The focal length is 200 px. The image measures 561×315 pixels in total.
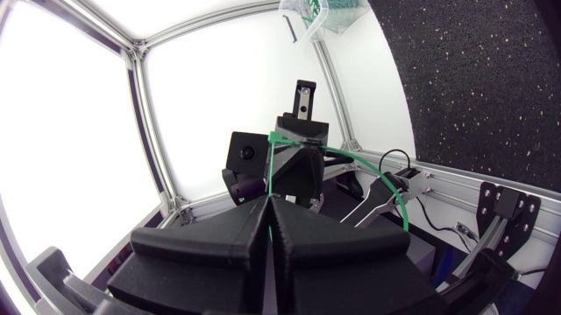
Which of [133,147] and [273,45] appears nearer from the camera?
[133,147]

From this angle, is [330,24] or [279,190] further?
[330,24]

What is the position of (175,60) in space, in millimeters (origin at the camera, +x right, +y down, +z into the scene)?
(-388, -349, 679)

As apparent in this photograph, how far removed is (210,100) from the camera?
716 mm

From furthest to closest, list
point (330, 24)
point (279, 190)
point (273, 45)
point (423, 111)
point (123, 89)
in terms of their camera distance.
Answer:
point (273, 45), point (123, 89), point (330, 24), point (423, 111), point (279, 190)

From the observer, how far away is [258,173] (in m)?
0.208

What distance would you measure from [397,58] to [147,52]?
89.6 cm

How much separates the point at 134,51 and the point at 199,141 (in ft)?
1.591

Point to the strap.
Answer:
(271,166)

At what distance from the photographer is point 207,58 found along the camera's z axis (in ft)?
2.289

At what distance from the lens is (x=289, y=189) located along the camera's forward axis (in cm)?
16.9

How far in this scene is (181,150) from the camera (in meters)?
0.718

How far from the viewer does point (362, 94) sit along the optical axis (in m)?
0.619

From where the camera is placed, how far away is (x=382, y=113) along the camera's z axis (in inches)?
21.42

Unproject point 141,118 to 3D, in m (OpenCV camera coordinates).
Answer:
(-0.510, -0.113, 0.652)

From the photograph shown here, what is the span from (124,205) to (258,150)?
518mm

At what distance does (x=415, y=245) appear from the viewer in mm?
1116

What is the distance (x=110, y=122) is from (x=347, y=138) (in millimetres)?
881
